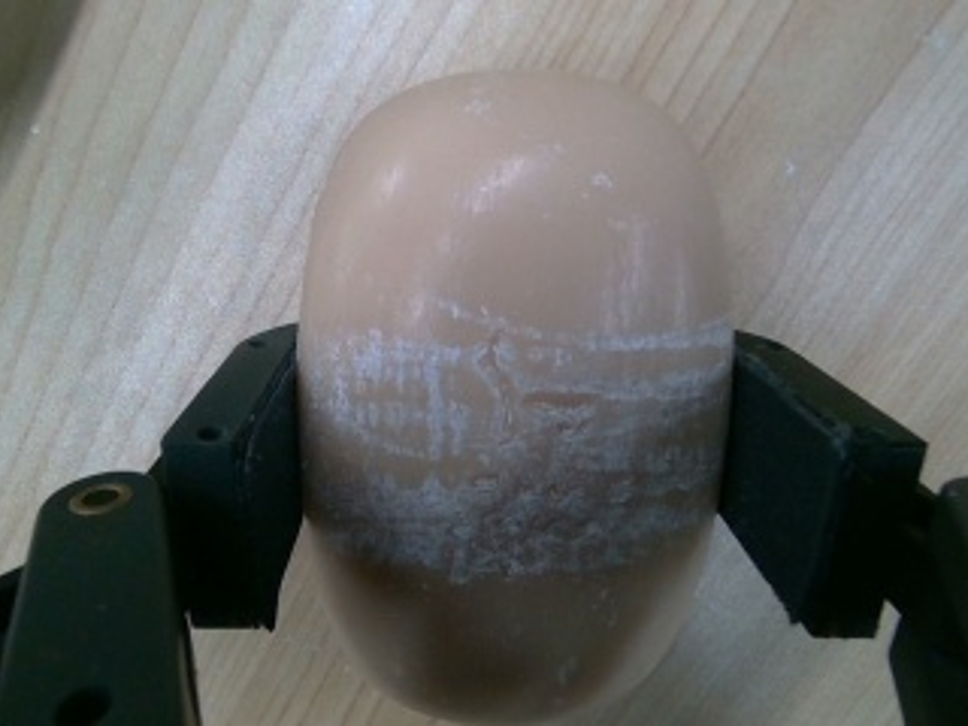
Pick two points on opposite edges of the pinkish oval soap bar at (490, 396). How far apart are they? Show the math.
Real span ≈ 4.9 cm
Edge pixels: (300, 396), (727, 396)
Apparent span = 727 - 300 = 427 px
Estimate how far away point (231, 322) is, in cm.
10.8
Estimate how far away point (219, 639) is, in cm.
12.0
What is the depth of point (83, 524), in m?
0.06
